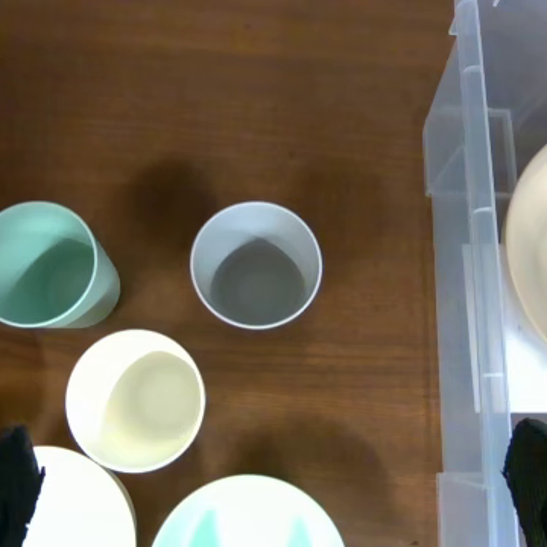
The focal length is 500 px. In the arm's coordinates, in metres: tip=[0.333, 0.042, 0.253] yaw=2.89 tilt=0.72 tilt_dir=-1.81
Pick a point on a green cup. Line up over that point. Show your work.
Green cup: pixel (41, 274)
Where the gripper would land: (278, 417)
Error right in the picture ≈ -0.174 m
Error up in the picture ≈ 0.099 m
Picture right, in the arm's axes = (cos(yaw), sin(yaw)) = (cos(2.89), sin(2.89)) = (-0.969, 0.249)
Picture up, in the arm's axes = (-sin(yaw), cos(yaw)) = (-0.249, -0.969)
Move = error right × picture right + error up × picture up = -0.174 × (-0.969, 0.249) + 0.099 × (-0.249, -0.969) = (0.144, -0.139) m
Goal = tip + move = (0.333, 0.042) + (0.144, -0.139) = (0.477, -0.097) m
Distance to move = √(0.144² + (-0.139)²) = 0.200 m
Lined up to begin with (within 0.02 m)? 0.200 ≥ 0.02, so no
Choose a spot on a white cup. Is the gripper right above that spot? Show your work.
White cup: pixel (254, 263)
Where the gripper would land: (278, 417)
Error right in the picture ≈ -0.019 m
Error up in the picture ≈ 0.112 m
Picture right, in the arm's axes = (cos(yaw), sin(yaw)) = (cos(2.89), sin(2.89)) = (-0.969, 0.249)
Picture up, in the arm's axes = (-sin(yaw), cos(yaw)) = (-0.249, -0.969)
Move = error right × picture right + error up × picture up = -0.019 × (-0.969, 0.249) + 0.112 × (-0.249, -0.969) = (-0.009, -0.113) m
Goal = tip + move = (0.333, 0.042) + (-0.009, -0.113) = (0.324, -0.071) m
Distance to move = √((-0.009)² + (-0.113)²) = 0.113 m
Lined up (within 0.02 m)? 0.113 ≥ 0.02, so no
